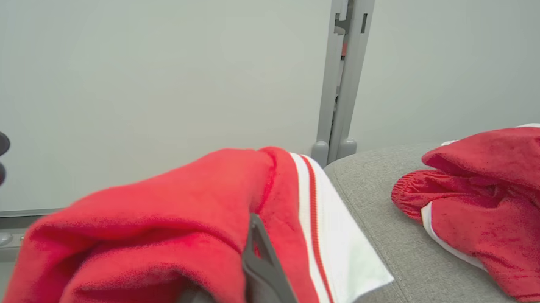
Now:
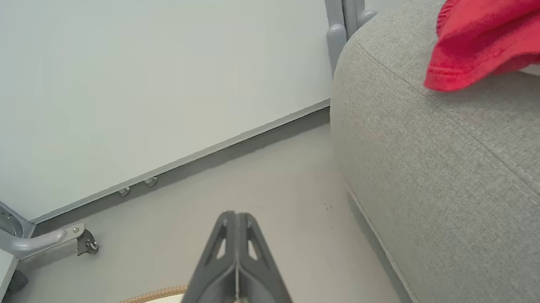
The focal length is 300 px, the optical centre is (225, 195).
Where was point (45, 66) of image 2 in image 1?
[63, 83]
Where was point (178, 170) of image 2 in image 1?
hidden
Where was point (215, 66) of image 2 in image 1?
[214, 137]
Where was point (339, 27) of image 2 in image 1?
[324, 144]
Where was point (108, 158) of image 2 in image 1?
[85, 181]
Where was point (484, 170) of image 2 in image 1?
out of view
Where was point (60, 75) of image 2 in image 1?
[72, 96]
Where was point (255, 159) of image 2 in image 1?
hidden
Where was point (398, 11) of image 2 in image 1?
[370, 160]
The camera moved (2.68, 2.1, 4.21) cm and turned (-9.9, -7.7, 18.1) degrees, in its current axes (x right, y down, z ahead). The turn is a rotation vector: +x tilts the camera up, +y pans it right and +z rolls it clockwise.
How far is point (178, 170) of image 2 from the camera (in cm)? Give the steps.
Same point in image 1: hidden, so can't triangulate
Depth ≈ 89.6 cm
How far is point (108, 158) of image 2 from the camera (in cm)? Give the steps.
Same point in image 1: (85, 181)
Lens distortion: small
Without the rotation = (85, 181) rotated by (9.9, 7.7, -18.1) degrees = (124, 168)
Disparity in x = 124 − 108 = 16 px
Pixels from centre = 124 − 225 = -101 px
Depth = (focal length × move right − pixels from centre × move ahead) / disparity = (300 × 2.68 − (-101) × 4.21) / 16 = (804 − (-425.21)) / 16 = 1229.21 / 16 = 76.8 cm
